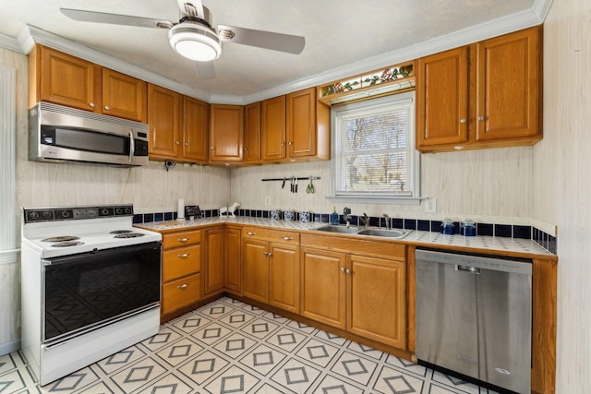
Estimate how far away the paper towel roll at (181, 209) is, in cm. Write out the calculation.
Edges: (180, 198), (180, 219)
Actual size ≈ 25.9 cm
Apparent size = 219 − 198 = 21 px
Focal length ≈ 260 px
Depth = focal length × actual size / apparent size = 260 × 25.9 / 21 = 320.7 cm
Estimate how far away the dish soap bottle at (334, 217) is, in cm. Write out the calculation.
Edges: (335, 207), (335, 225)
Actual size ≈ 19.4 cm
Apparent size = 225 − 207 = 18 px
Depth = focal length × actual size / apparent size = 260 × 19.4 / 18 = 280.2 cm
